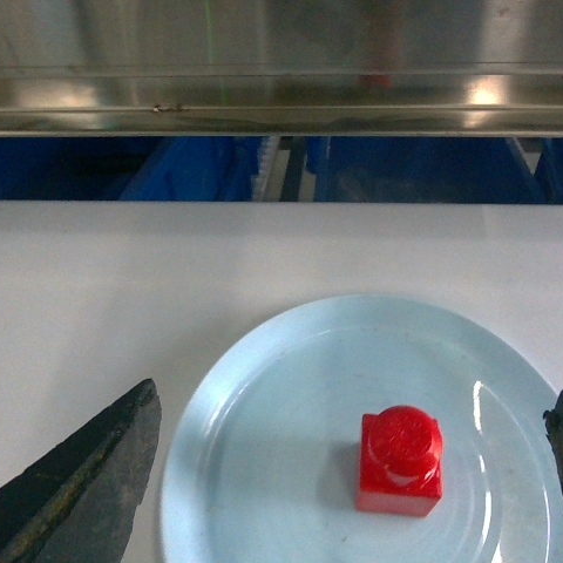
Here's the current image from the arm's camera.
(1) How wide is the red block, for grasping purposes? Roughly is fine.
Solution: 0.03 m
(2) distance camera the pale blue plate
Roughly is fine.
Solution: 0.22 m
